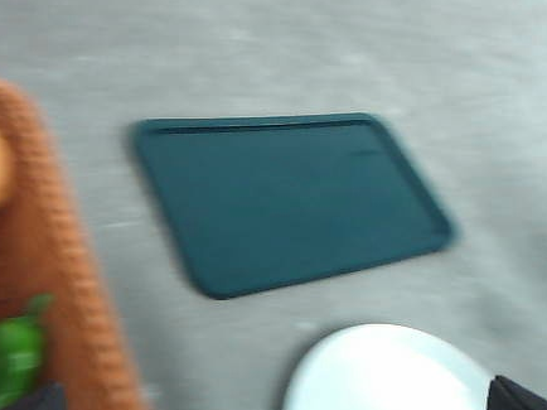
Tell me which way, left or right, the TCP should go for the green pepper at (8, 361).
left
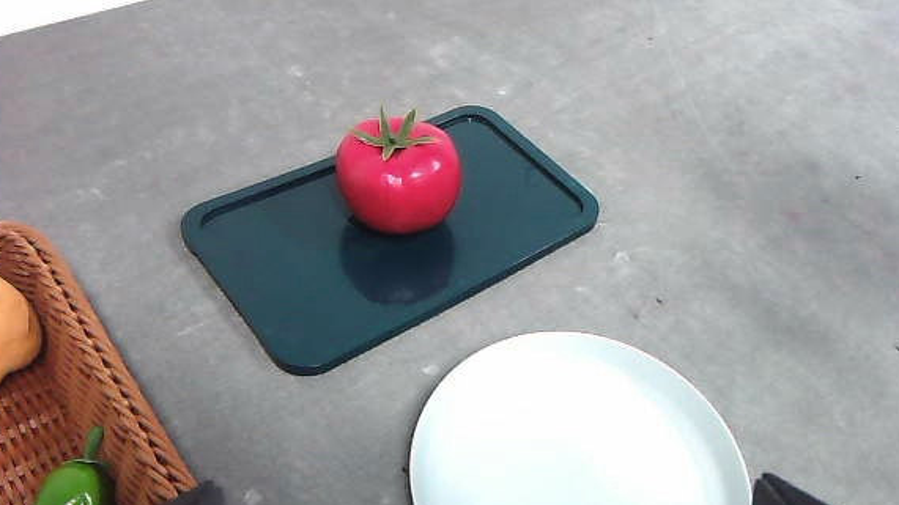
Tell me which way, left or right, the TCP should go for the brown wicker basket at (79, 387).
left
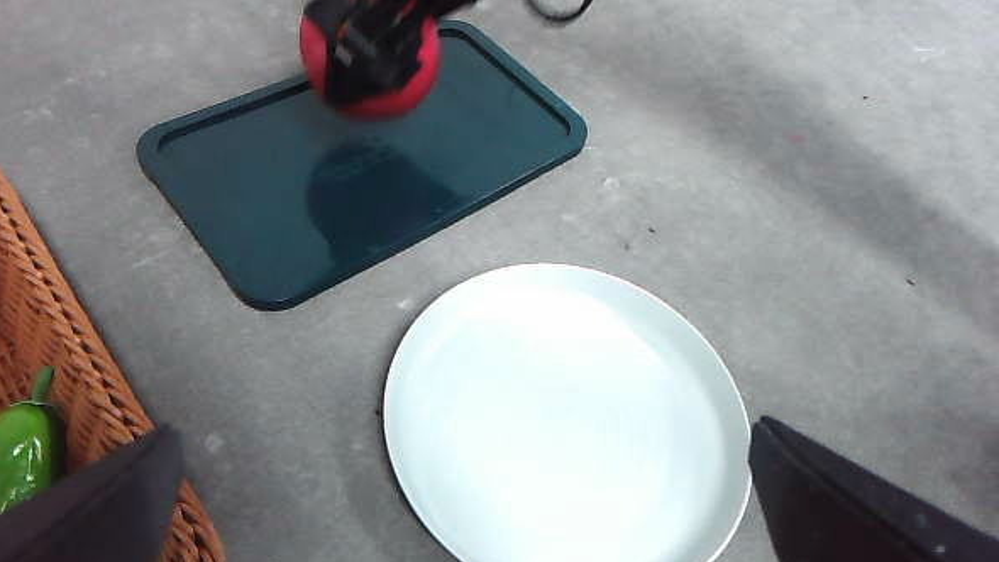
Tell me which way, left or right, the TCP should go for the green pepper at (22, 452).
left
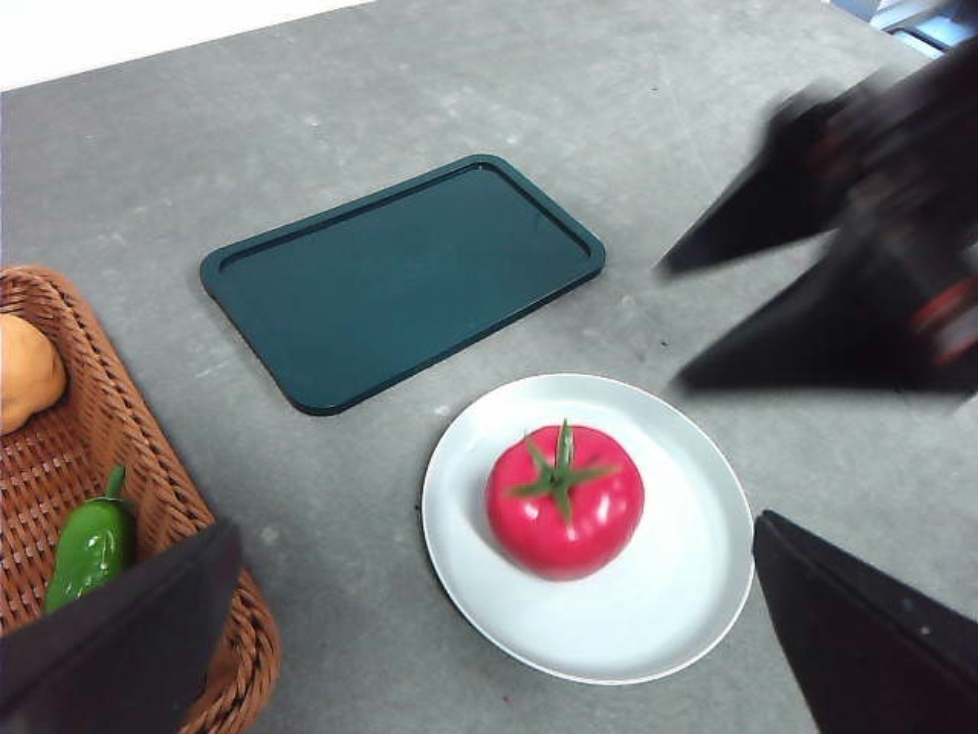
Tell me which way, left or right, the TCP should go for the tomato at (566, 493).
right
